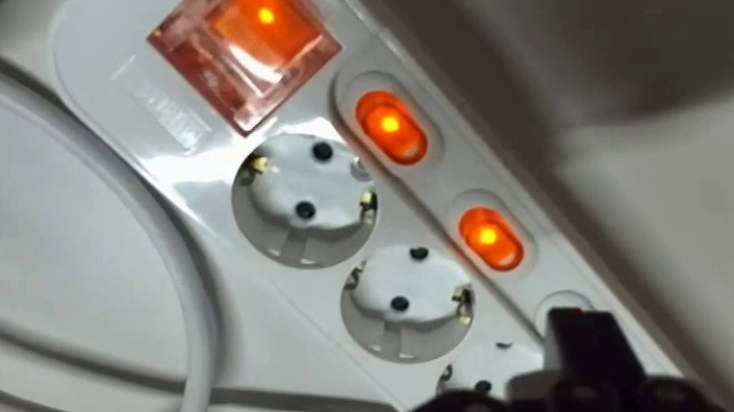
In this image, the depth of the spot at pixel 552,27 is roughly 8.8 in.
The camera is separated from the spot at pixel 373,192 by 8.8 in.
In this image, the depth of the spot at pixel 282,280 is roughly 8.6 in.
